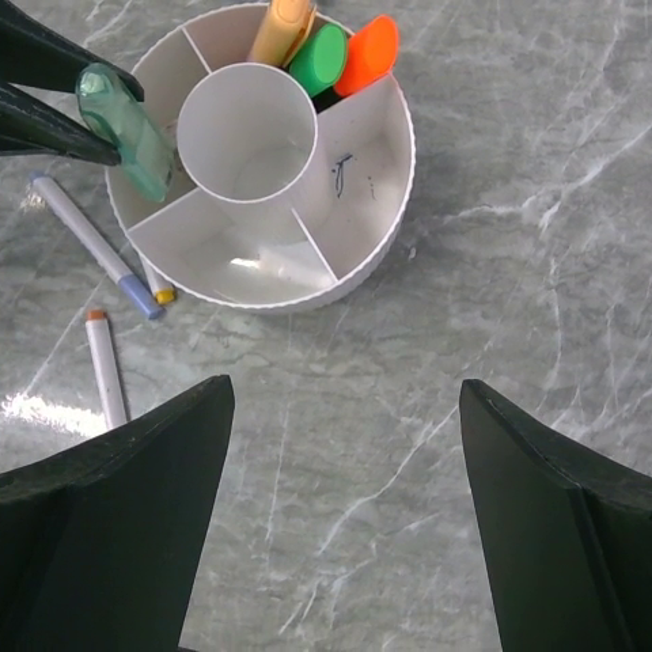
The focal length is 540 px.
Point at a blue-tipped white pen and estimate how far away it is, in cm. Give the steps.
Pixel: (45, 186)
Edge pixels: (33, 172), (158, 316)
Span in the image = √((158 − 33)² + (316 − 172)²) = 191 px
Actual span ≈ 12.7 cm
Depth = focal length × actual span / span in the image = 540 × 12.7 / 191 = 35.9 cm
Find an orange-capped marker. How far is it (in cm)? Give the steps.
Pixel: (374, 46)
Edge pixels: (348, 50), (393, 65)
Span in the image = √((393 − 348)² + (65 − 50)²) = 47 px
Actual span ≈ 2.1 cm
Depth = focal length × actual span / span in the image = 540 × 2.1 / 47 = 24.1 cm
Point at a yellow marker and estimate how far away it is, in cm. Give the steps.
Pixel: (287, 23)
Edge pixels: (261, 23), (305, 41)
Span in the image = √((305 − 261)² + (41 − 23)²) = 48 px
Actual span ≈ 1.9 cm
Depth = focal length × actual span / span in the image = 540 × 1.9 / 48 = 21.4 cm
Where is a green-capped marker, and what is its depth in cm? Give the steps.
Pixel: (317, 67)
Edge pixels: (300, 82), (345, 37)
Span in the image = √((345 − 300)² + (82 − 37)²) = 64 px
Actual span ≈ 2.7 cm
Depth = focal length × actual span / span in the image = 540 × 2.7 / 64 = 22.8 cm
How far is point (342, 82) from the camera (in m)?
0.246
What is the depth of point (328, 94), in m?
0.258
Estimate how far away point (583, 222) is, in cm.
34.6
